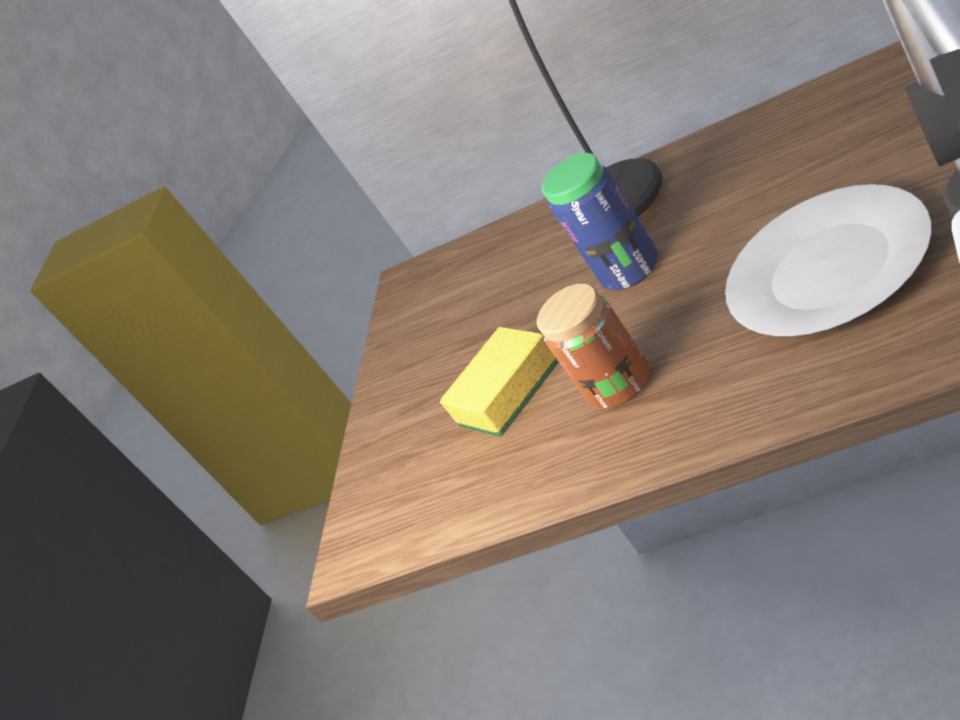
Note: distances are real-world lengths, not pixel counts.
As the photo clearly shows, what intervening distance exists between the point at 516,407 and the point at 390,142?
21.21 inches

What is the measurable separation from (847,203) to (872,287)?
13.4cm

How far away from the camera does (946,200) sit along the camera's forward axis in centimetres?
123.0

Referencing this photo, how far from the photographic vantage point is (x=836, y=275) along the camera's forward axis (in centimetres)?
128.5

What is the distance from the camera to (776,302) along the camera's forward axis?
1303 mm

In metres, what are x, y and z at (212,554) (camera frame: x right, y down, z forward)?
(-0.508, 0.369, 2.621)

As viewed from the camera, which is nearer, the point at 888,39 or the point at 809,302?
the point at 809,302

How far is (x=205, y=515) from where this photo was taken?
10.171 feet

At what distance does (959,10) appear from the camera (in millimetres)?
1025

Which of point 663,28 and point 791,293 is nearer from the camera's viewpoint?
point 791,293

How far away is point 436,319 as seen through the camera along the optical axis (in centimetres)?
162.4

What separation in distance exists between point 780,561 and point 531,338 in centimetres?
87.0

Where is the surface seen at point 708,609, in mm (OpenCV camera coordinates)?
(351, 383, 2121)

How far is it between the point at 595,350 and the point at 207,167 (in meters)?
3.048

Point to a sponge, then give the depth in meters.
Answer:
(500, 381), 1.391 meters

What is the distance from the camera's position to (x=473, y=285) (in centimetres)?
163.3

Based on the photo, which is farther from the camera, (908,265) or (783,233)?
(783,233)

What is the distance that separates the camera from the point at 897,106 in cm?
142.8
